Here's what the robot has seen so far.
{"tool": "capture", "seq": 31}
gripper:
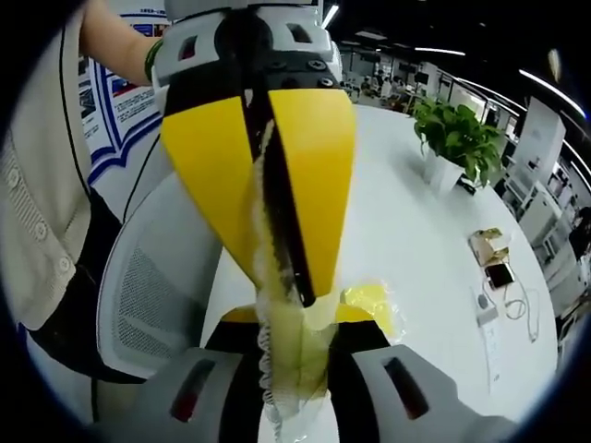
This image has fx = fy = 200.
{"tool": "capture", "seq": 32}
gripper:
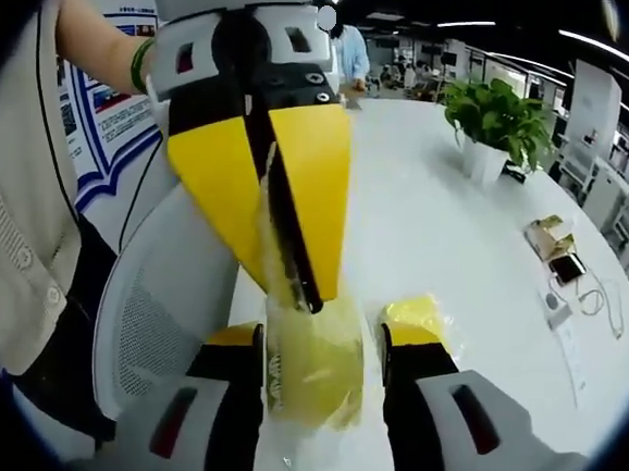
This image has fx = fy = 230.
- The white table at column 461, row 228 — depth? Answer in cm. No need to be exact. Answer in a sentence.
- The camera is separated from the white table at column 461, row 228 by 43 cm.
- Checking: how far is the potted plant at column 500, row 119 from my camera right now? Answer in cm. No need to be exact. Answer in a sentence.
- The camera is separated from the potted plant at column 500, row 119 by 39 cm.
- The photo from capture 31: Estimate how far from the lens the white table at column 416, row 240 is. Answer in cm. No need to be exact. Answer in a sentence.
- The estimated depth of the white table at column 416, row 240 from the camera is 41 cm.
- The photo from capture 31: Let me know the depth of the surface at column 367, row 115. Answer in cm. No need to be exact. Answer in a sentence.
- The z-distance from the camera to the surface at column 367, row 115 is 119 cm.
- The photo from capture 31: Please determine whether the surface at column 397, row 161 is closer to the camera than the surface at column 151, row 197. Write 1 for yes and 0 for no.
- 0
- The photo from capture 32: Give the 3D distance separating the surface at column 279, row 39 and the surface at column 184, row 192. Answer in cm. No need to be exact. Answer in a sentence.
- The surface at column 279, row 39 and the surface at column 184, row 192 are 38 cm apart.
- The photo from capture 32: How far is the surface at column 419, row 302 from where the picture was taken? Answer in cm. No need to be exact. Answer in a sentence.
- Along the camera's viewing axis, the surface at column 419, row 302 is 28 cm out.
